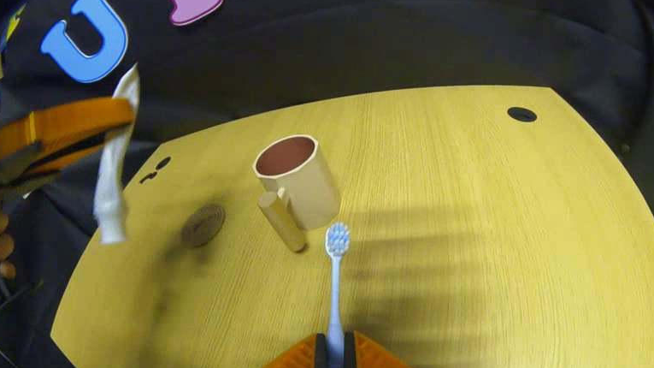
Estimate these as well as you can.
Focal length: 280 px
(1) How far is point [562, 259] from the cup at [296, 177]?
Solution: 12.1 inches
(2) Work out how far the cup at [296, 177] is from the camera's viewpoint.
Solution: 11.1 inches
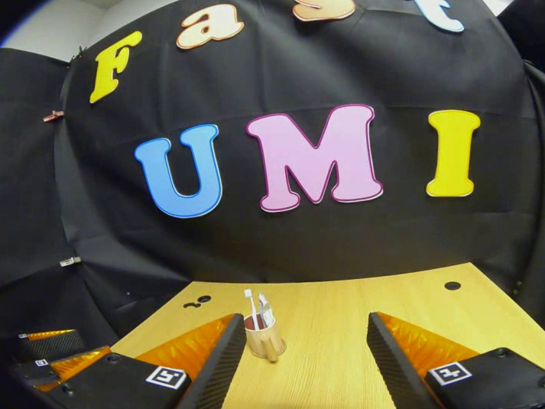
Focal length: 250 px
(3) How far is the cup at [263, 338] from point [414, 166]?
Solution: 25.5 inches
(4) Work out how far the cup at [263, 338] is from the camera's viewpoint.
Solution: 17.9 inches
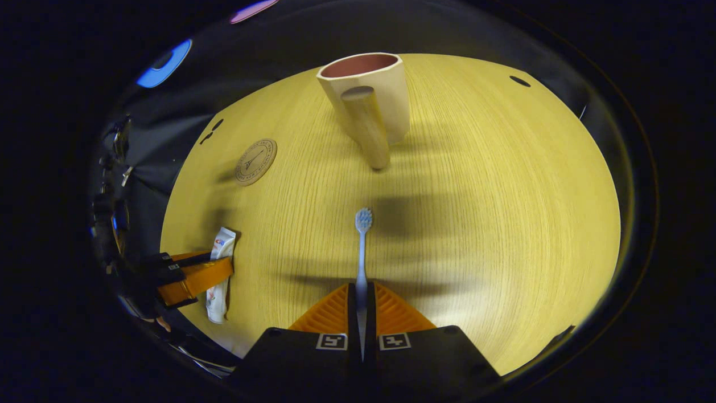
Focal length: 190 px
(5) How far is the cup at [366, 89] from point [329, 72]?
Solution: 3.3 inches
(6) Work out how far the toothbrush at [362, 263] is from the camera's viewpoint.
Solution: 5.9 inches
